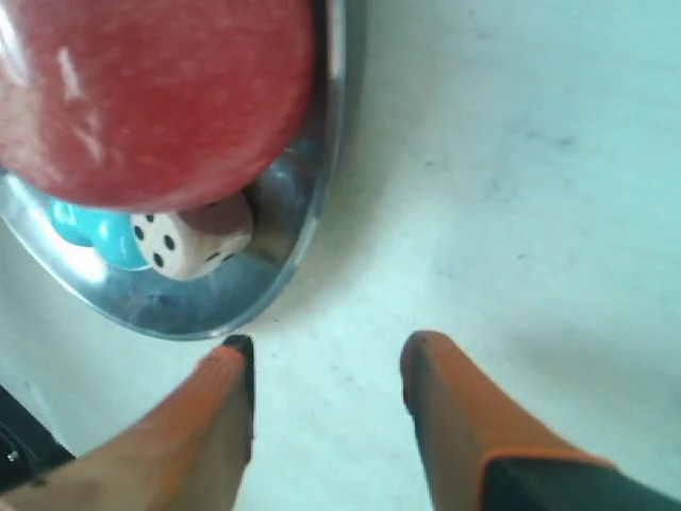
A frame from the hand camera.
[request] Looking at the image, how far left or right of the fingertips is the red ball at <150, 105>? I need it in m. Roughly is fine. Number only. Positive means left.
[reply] +0.03
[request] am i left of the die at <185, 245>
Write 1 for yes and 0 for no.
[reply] 0
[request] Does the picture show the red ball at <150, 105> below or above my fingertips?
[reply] above
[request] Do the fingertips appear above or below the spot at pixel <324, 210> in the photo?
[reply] below
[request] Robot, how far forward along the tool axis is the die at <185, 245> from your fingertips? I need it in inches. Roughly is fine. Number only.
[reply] 2
